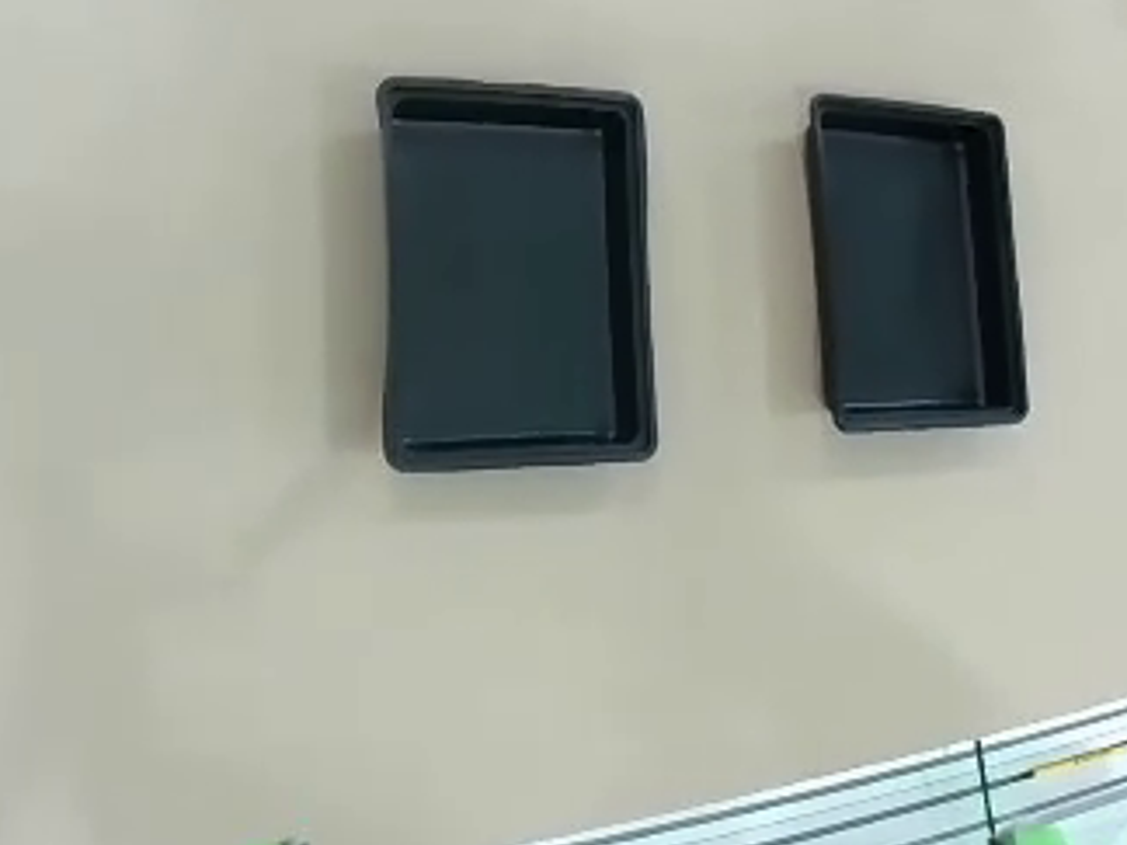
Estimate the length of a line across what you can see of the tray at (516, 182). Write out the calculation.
True size ≈ 12.8 cm
Opposite edges: (391, 276), (645, 271)
Size in the image = √((645 - 391)² + (276 - 271)²) = 254 px
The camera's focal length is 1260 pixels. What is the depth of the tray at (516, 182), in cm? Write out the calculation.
Distance from the camera = focal length × true size / size in the image = 1260 × 12.8 / 254 = 63.5 cm
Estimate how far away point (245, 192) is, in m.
0.58
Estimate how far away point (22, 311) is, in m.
0.54
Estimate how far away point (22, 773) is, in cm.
53.6
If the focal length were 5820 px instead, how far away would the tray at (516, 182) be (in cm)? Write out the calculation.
Distance from the camera = focal length × true size / size in the image = 5820 × 12.8 / 254 = 293.3 cm
